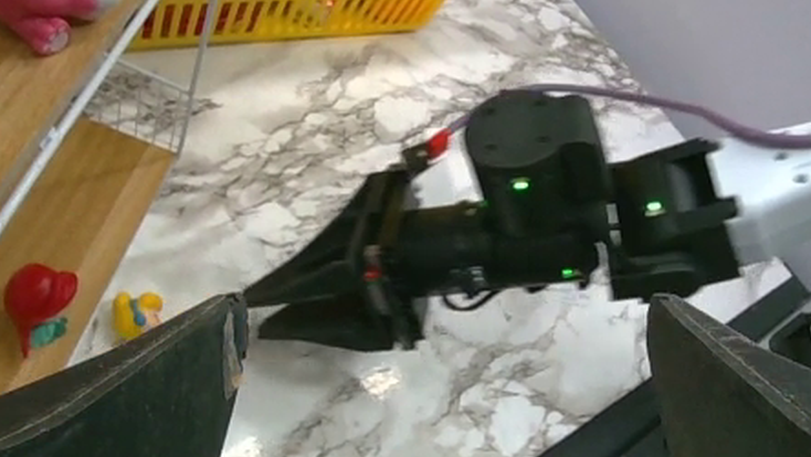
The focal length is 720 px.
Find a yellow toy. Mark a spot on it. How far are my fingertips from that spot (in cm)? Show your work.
Where the fingertips would meet: at (443, 314), depth ≈ 14.9 cm
Yellow toy: at (134, 315), depth ≈ 44.6 cm
Forward = object depth − fingertip depth = 44.6 − 14.9 = 29.7 cm
Right of the fingertips ≈ -20.7 cm
Down from the fingertips ≈ 3.8 cm
Total distance = √(forward² + right² + down²) = √(29.7² + (-20.7)² + 3.8²) = 36.4 cm
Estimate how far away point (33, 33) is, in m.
0.24
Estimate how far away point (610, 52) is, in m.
0.95
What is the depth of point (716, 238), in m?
0.39
